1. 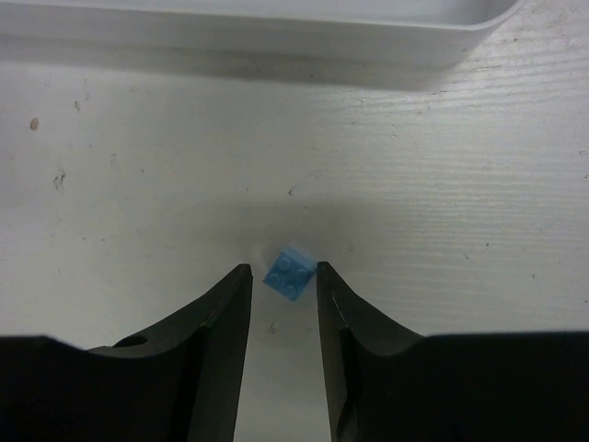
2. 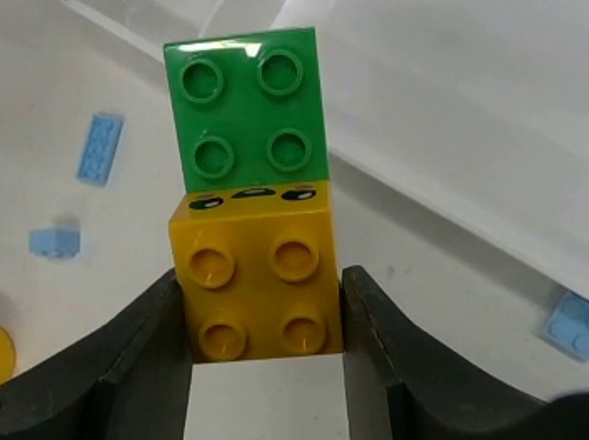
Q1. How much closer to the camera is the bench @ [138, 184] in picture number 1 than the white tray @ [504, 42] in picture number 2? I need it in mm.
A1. 71mm

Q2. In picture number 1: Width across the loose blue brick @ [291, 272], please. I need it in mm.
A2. About 16mm

